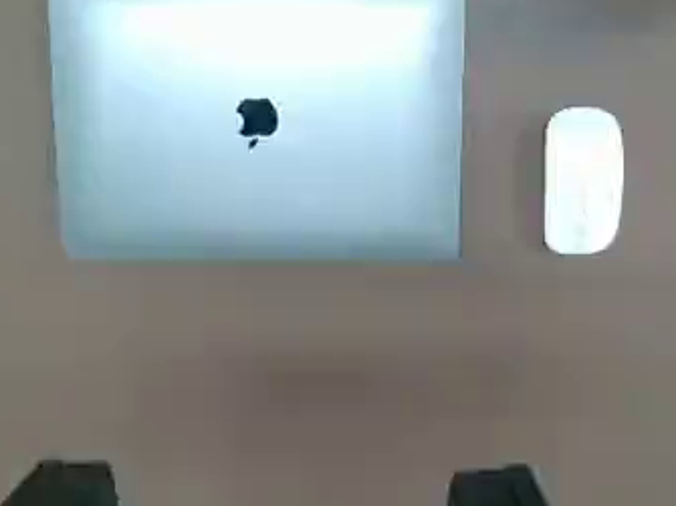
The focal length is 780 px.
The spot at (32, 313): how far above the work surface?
0.0 centimetres
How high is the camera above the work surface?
59.6 centimetres
